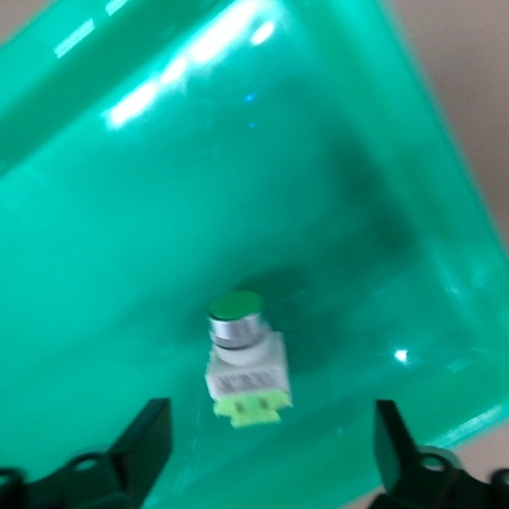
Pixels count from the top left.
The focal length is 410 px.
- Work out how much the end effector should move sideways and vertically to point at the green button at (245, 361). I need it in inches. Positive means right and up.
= -0.5, +0.6
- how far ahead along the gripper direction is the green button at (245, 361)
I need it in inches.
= 0.8
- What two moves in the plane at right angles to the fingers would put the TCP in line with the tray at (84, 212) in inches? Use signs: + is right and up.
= -3.3, +3.2
